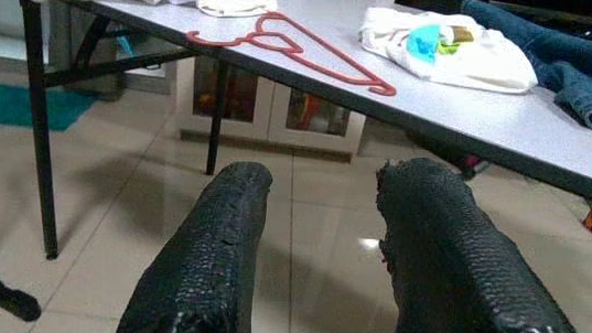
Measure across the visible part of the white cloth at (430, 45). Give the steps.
True span ≈ 22.5 cm
Edges: (361, 35), (529, 61)
Span in pixels = √((529 - 361)² + (61 - 35)²) = 170 px
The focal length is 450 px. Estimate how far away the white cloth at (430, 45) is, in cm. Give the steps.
Depth = focal length × true span / span in pixels = 450 × 22.5 / 170 = 59.6 cm
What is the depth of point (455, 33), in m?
0.625
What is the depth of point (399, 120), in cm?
45.0
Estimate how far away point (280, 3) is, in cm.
89.6
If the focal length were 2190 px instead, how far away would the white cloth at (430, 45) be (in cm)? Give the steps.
Depth = focal length × true span / span in pixels = 2190 × 22.5 / 170 = 289.9 cm
